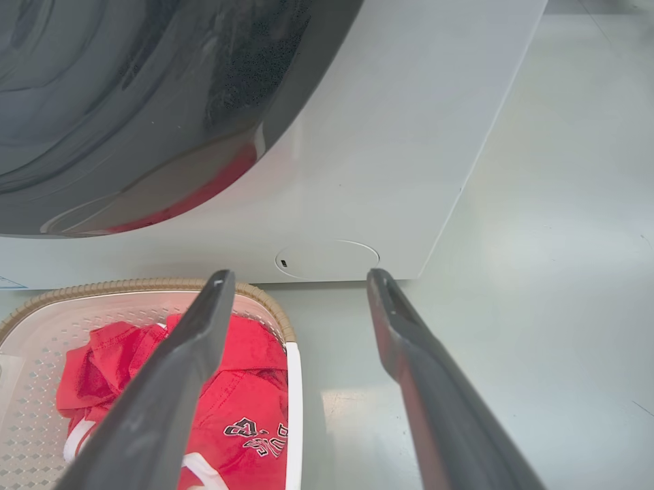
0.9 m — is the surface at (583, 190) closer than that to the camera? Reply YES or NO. YES.
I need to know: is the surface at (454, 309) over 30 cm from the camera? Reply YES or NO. YES.
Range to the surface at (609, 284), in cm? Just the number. 40.0
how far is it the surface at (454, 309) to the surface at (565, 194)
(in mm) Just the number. 233
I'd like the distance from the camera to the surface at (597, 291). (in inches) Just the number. 15.7
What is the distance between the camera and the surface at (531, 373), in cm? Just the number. 36.4
